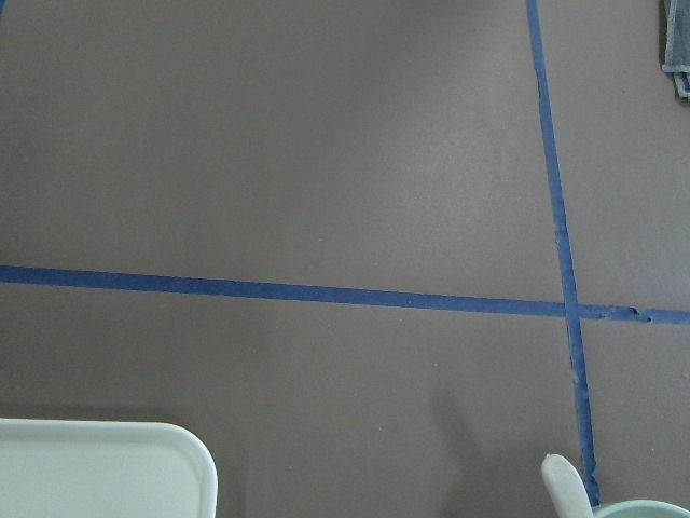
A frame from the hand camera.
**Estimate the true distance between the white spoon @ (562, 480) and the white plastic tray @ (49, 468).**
roughly 25.8cm

